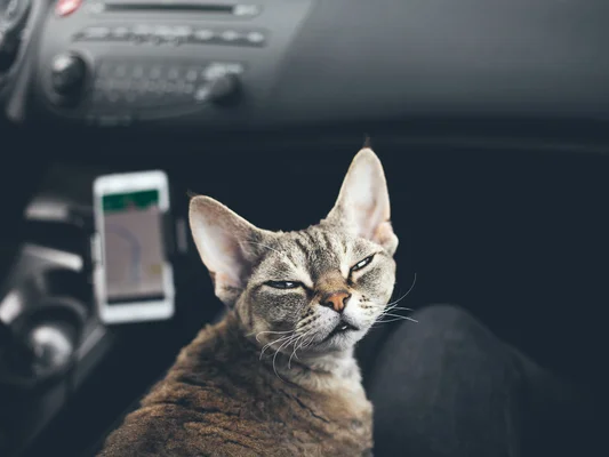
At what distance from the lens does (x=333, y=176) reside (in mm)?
781

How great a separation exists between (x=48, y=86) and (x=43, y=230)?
0.22 meters

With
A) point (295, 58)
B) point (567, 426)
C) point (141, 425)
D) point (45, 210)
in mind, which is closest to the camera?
point (141, 425)

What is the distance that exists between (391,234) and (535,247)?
0.26m

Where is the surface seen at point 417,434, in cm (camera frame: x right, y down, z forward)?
(10, 18, 63)

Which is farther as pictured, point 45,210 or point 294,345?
point 45,210

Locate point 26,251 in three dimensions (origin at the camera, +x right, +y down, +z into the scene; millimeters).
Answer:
(-402, 34, 1030)

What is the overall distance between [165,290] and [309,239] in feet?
0.90

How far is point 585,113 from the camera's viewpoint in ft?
2.25

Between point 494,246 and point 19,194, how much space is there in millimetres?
702

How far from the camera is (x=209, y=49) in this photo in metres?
0.85

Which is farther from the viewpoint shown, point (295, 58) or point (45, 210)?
point (45, 210)

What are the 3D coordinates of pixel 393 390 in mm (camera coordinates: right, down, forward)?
(83, 150, 665)

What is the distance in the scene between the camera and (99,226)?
0.79 m

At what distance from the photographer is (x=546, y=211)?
745 millimetres

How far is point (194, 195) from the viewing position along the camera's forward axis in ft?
1.80

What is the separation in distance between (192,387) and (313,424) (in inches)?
4.1

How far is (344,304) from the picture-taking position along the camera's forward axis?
1.74 feet

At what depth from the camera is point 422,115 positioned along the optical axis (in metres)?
0.75

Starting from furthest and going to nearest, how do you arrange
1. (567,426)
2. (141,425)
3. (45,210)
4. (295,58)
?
(45,210) → (295,58) → (567,426) → (141,425)

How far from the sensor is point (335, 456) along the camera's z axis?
1.89 feet

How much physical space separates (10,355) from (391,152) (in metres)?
0.54

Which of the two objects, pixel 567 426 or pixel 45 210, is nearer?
pixel 567 426
